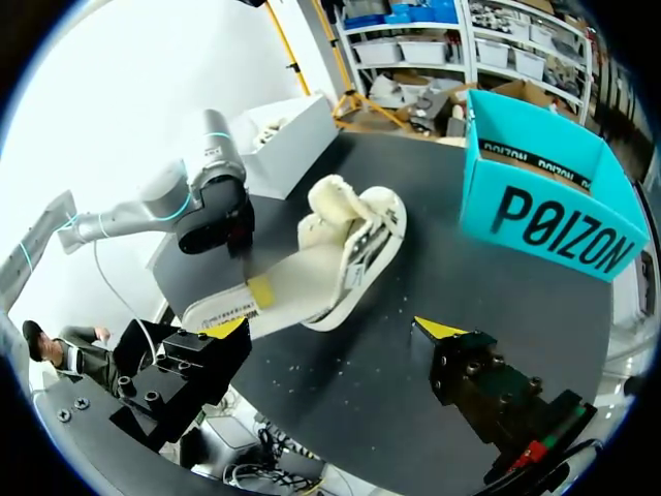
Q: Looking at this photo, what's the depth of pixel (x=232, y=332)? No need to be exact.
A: 9 centimeters
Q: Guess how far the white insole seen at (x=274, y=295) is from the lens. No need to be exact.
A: 25 centimeters
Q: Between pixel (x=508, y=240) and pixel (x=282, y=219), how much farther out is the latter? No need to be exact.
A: 20 centimeters
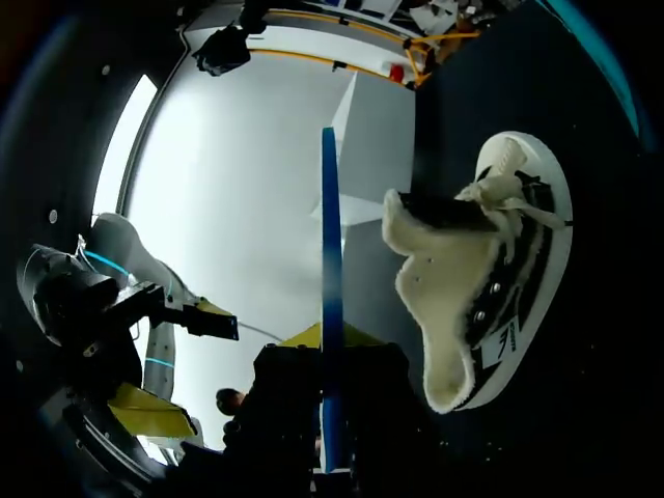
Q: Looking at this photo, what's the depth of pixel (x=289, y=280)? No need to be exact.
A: 155 centimeters
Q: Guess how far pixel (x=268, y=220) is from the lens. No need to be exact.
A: 151 centimeters
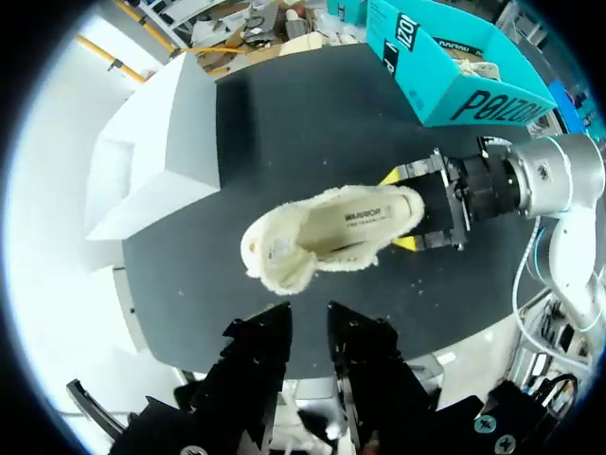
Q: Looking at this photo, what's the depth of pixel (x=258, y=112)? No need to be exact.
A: 33 centimeters
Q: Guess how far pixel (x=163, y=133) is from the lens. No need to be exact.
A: 20 centimeters
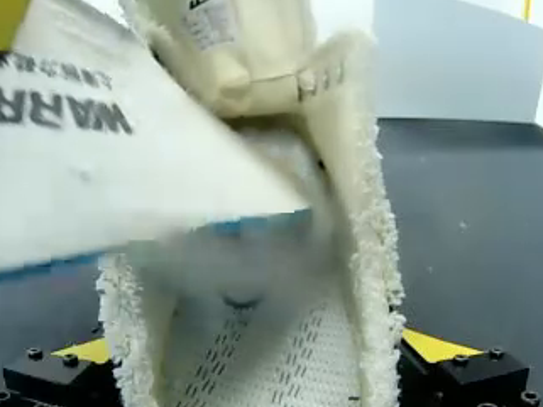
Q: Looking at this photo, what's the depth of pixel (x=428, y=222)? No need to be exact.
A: 19 centimeters
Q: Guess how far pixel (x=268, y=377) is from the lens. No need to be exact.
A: 9 centimeters
